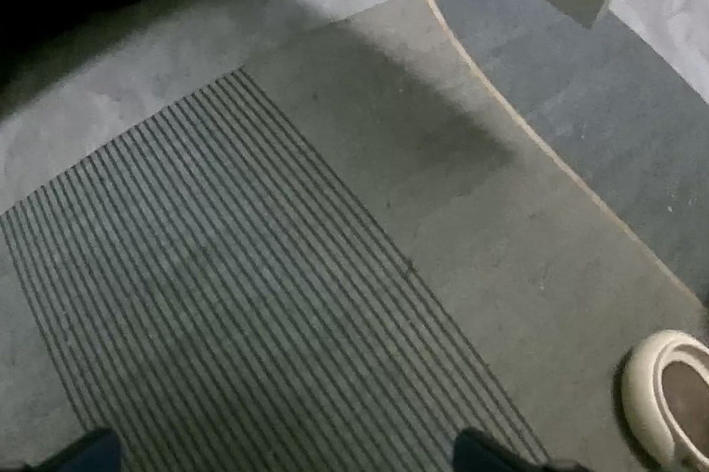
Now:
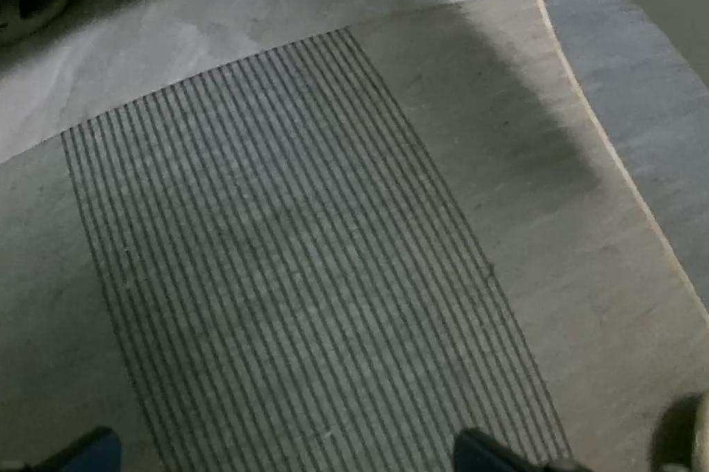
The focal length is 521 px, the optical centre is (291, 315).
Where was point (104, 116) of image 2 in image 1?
[33, 194]
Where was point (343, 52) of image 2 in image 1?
[239, 90]
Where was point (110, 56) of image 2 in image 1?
[34, 138]
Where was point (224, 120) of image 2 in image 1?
[137, 177]
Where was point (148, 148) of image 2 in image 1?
[73, 215]
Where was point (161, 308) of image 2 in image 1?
[101, 358]
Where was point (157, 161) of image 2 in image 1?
[82, 226]
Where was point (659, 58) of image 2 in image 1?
[564, 21]
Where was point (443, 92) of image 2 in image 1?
[341, 105]
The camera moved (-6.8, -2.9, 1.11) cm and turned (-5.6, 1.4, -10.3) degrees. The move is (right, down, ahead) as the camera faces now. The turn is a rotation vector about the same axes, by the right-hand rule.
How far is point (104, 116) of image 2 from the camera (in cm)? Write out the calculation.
Same point in image 1: (33, 194)
Lens distortion: too large to triangulate
Depth ≈ 44.9 cm
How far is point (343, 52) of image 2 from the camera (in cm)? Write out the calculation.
Same point in image 1: (239, 90)
Lens distortion: too large to triangulate
Depth ≈ 46.4 cm
